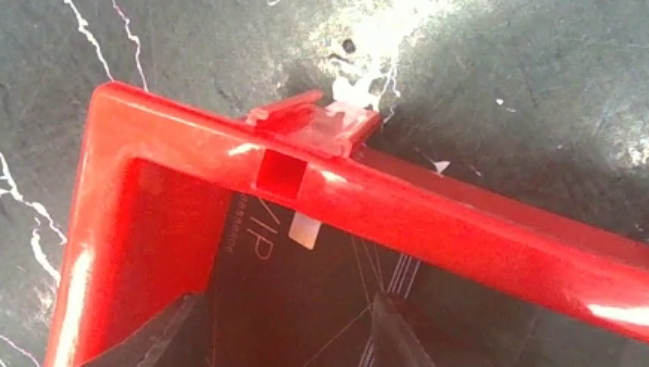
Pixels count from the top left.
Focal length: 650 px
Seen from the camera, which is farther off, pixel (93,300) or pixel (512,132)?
pixel (512,132)
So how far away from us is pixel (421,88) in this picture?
173 millimetres
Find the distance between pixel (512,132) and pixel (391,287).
51 millimetres
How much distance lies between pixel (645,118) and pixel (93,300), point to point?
138 millimetres
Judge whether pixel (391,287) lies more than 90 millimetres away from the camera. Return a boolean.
true
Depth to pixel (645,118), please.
165 millimetres
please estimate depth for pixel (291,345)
171 millimetres
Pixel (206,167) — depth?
115 millimetres
